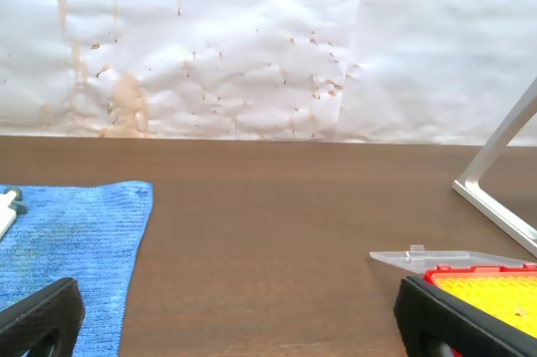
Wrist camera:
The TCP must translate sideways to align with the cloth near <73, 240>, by 7.3 in to the left.
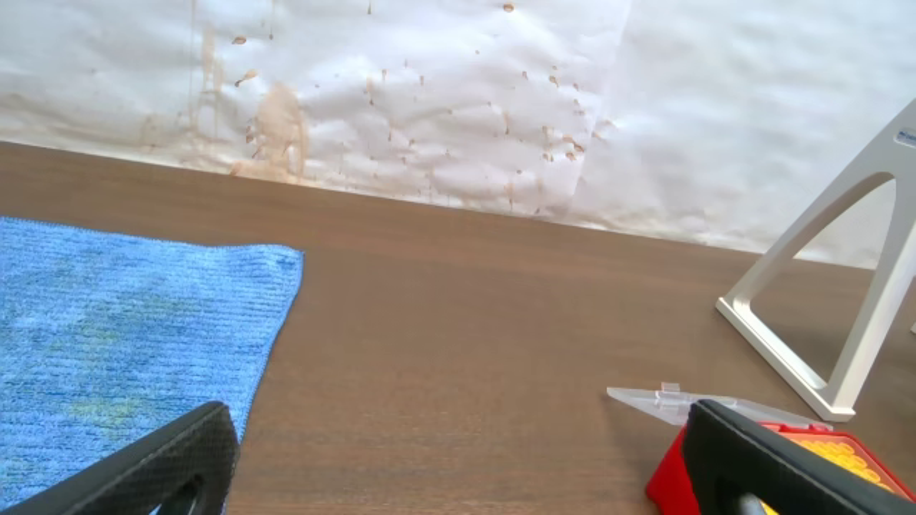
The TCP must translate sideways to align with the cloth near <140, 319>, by 9.4 in to the left.
